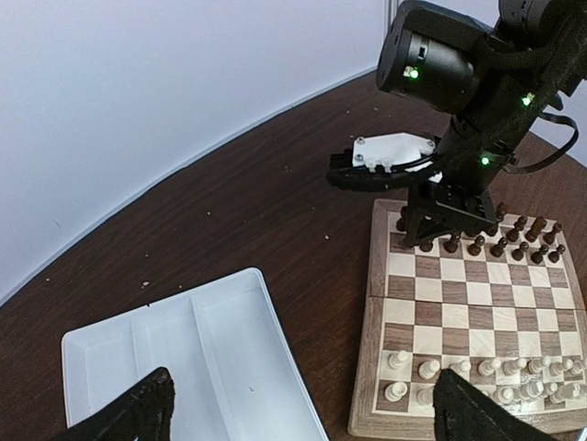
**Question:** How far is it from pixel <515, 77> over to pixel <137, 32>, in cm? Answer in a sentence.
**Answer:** The distance is about 47.7 cm.

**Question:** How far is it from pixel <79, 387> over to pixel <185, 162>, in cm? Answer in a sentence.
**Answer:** The distance is about 41.1 cm.

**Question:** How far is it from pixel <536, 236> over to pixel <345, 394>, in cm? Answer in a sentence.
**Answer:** The distance is about 30.9 cm.

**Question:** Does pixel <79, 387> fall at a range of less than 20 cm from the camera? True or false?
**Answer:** false

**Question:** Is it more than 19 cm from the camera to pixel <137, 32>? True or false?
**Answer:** true

